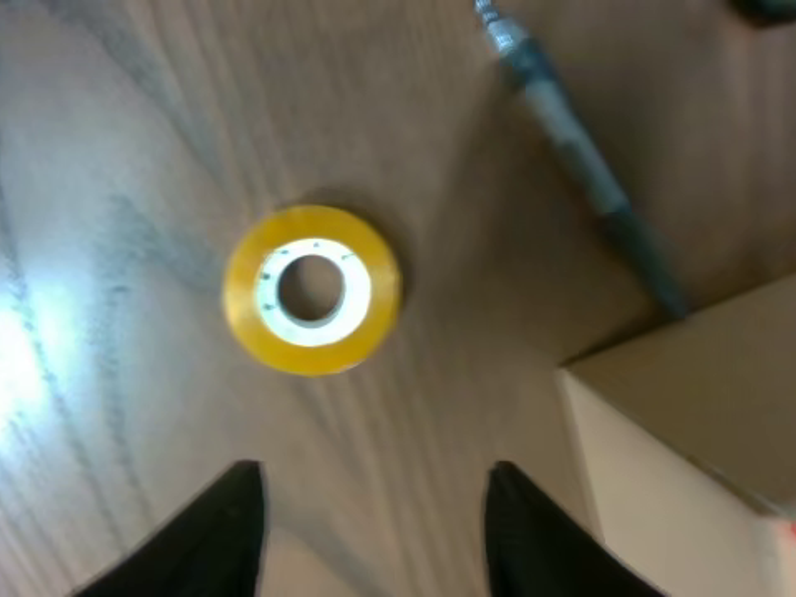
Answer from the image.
<question>fingers to the tape roll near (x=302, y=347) how far
[metres] Roughly is fine. Leave out the unit.</question>
<answer>0.09</answer>
